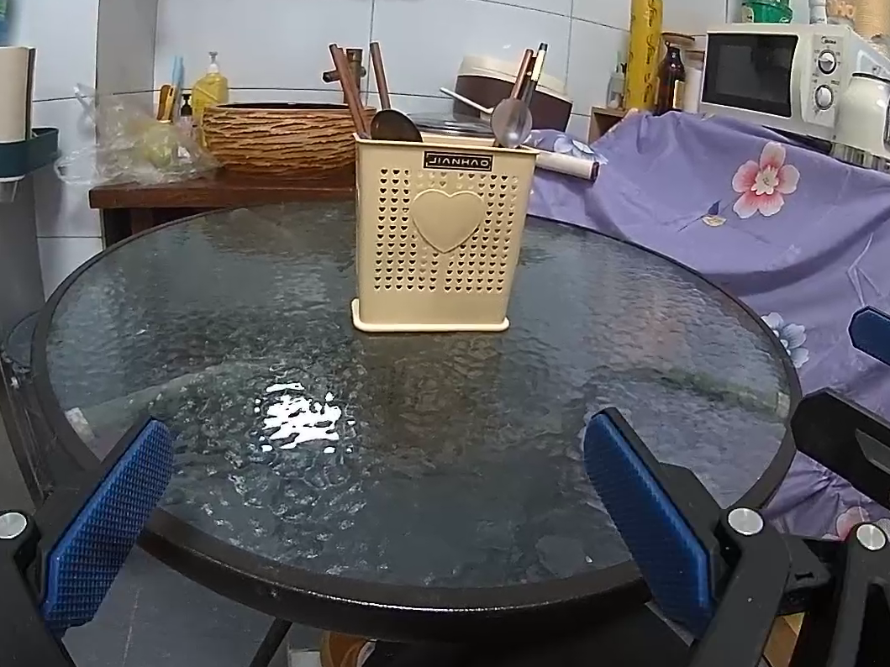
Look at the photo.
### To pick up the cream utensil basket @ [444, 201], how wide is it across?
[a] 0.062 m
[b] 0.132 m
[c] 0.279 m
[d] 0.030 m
[b]

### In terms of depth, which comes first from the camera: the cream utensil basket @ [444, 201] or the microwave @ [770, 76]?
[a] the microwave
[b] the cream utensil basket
[b]

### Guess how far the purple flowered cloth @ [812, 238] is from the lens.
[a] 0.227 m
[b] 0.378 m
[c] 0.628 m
[c]

